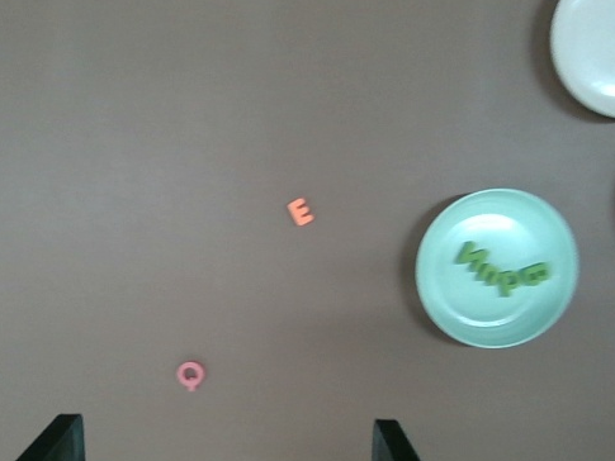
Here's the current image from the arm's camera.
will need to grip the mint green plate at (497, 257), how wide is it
20.1 centimetres
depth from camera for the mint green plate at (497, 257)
62.3 centimetres
